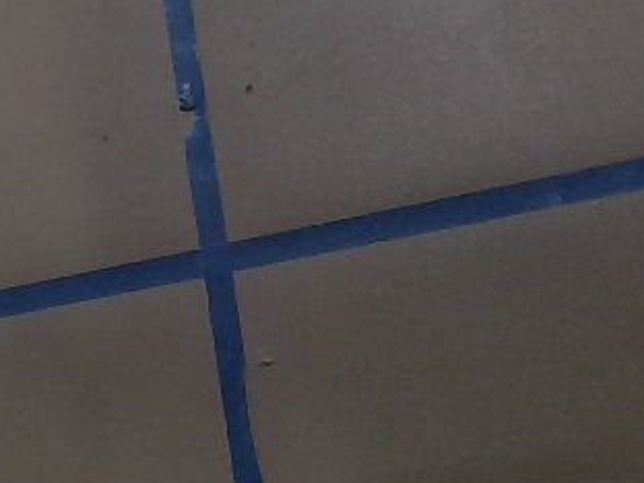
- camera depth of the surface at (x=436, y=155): 32.2 cm
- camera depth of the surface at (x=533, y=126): 32.0 cm
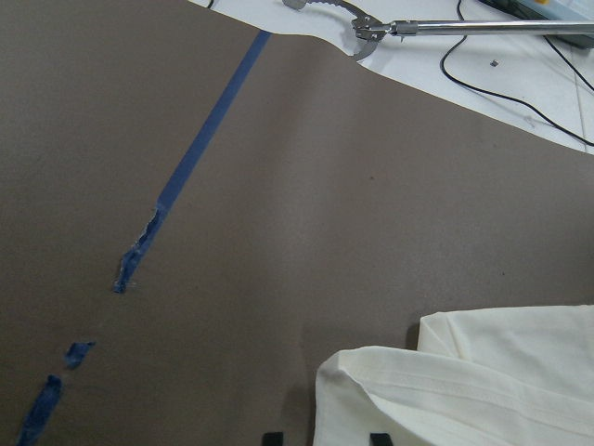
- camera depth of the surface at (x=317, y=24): 57.7 cm
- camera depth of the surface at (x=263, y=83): 34.0 cm
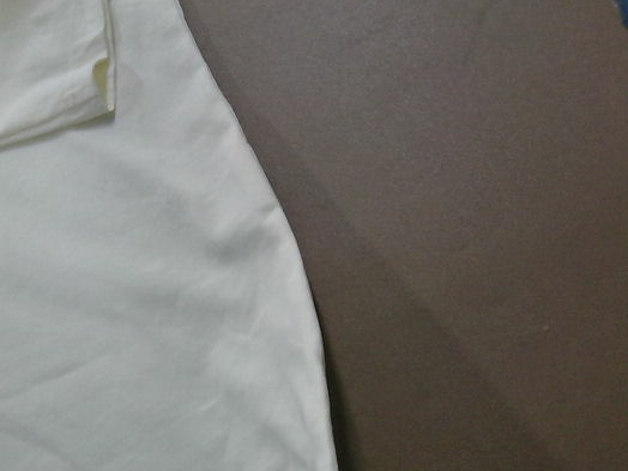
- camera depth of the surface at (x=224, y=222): 22.6 cm
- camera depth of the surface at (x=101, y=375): 22.1 cm
